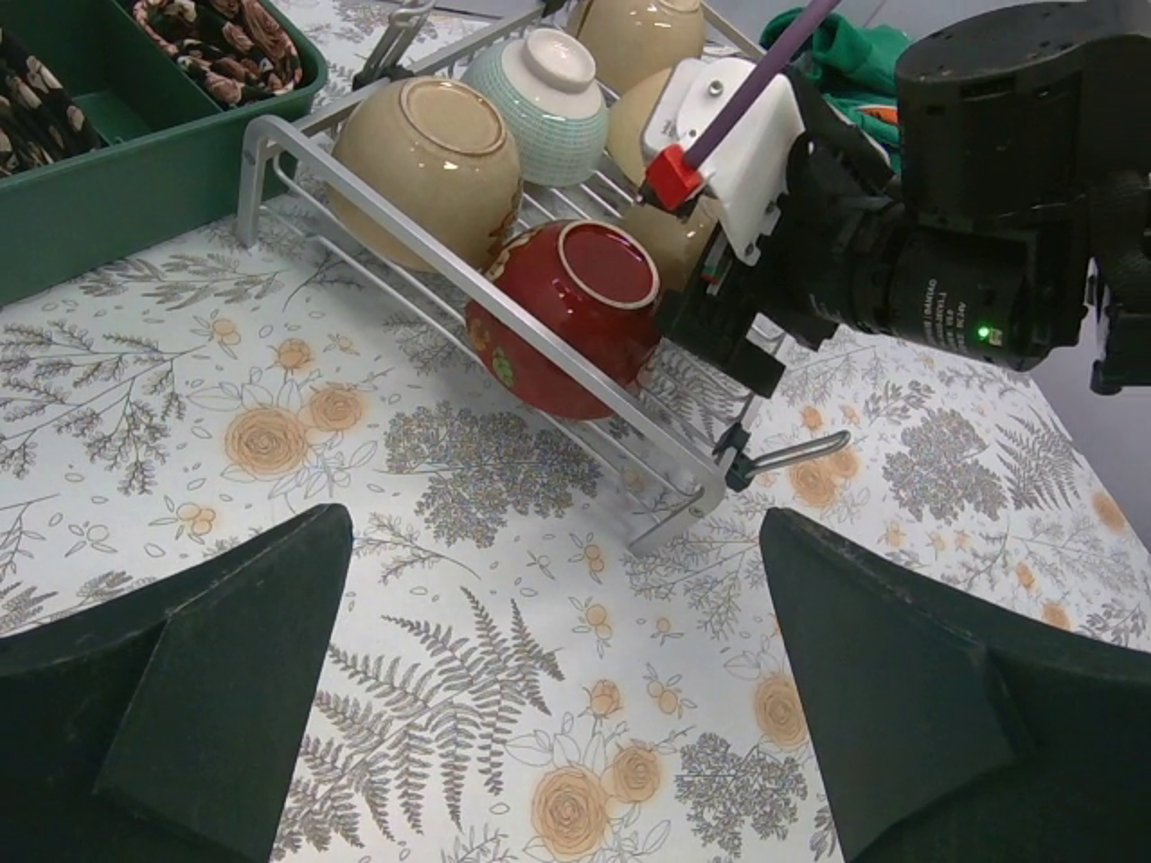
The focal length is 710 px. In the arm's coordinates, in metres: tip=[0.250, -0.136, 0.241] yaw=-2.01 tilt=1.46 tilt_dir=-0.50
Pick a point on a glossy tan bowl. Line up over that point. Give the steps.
Glossy tan bowl: at (630, 115)
Going straight down, the gripper lands at: (356, 713)
Gap right in the image ≈ 0.114 m
Gap up in the image ≈ 0.398 m
Image right, in the arm's axes = (cos(yaw), sin(yaw)) = (cos(-2.01), sin(-2.01)) = (-0.425, -0.905)
Image up, in the arm's axes = (-sin(yaw), cos(yaw)) = (0.905, -0.425)
Move = gap right × image right + gap up × image up = 0.114 × (-0.425, -0.905) + 0.398 × (0.905, -0.425) = (0.312, -0.272) m
New position = tip + move = (0.250, -0.136) + (0.312, -0.272) = (0.562, -0.408) m
Length of the move = √(0.312² + (-0.272)²) = 0.414 m
Already lined up (within 0.02 m)? 0.414 ≥ 0.02, so no
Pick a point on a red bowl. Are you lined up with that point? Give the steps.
Red bowl: at (581, 277)
Going straight down, the gripper lands at: (356, 713)
Gap right in the image ≈ 0.060 m
Gap up in the image ≈ 0.192 m
Image right, in the arm's axes = (cos(yaw), sin(yaw)) = (cos(-2.01), sin(-2.01)) = (-0.425, -0.905)
Image up, in the arm's axes = (-sin(yaw), cos(yaw)) = (0.905, -0.425)
Move = gap right × image right + gap up × image up = 0.060 × (-0.425, -0.905) + 0.192 × (0.905, -0.425) = (0.148, -0.136) m
New position = tip + move = (0.250, -0.136) + (0.148, -0.136) = (0.398, -0.272) m
Length of the move = √(0.148² + (-0.136)²) = 0.201 m
Lined up (within 0.02 m)? 0.201 ≥ 0.02, so no
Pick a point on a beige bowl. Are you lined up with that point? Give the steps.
Beige bowl: at (425, 142)
Going straight down, the gripper lands at: (356, 713)
Gap right in the image ≈ -0.026 m (measured parallel to the ground, though from here the point appears right of the landing spot)
Gap up in the image ≈ 0.257 m
Image right, in the arm's axes = (cos(yaw), sin(yaw)) = (cos(-2.01), sin(-2.01)) = (-0.425, -0.905)
Image up, in the arm's axes = (-sin(yaw), cos(yaw)) = (0.905, -0.425)
Move = gap right × image right + gap up × image up = -0.026 × (-0.425, -0.905) + 0.257 × (0.905, -0.425) = (0.244, -0.086) m
New position = tip + move = (0.250, -0.136) + (0.244, -0.086) = (0.494, -0.222) m
Length of the move = √(0.244² + (-0.086)²) = 0.259 m
Lined up (within 0.02 m)? 0.259 ≥ 0.02, so no
